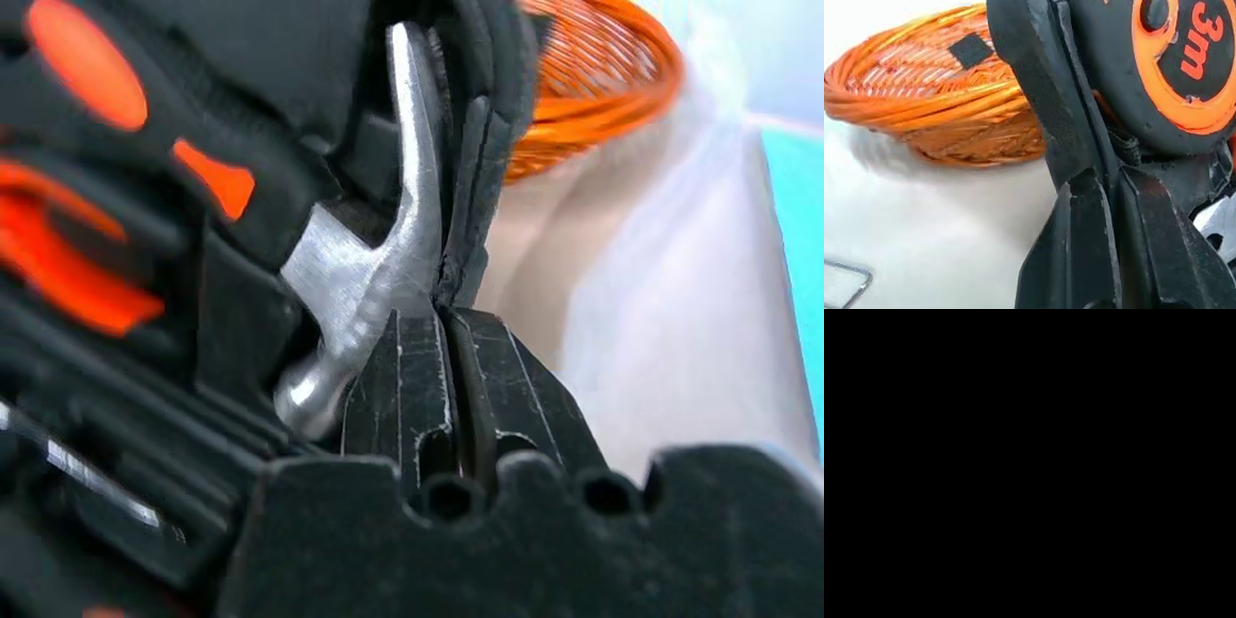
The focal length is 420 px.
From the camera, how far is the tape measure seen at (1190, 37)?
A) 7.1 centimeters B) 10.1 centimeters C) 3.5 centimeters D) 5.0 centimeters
B) 10.1 centimeters
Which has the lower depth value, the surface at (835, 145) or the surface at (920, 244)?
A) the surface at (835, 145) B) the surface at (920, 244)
B) the surface at (920, 244)
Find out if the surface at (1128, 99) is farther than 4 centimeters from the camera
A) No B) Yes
B) Yes
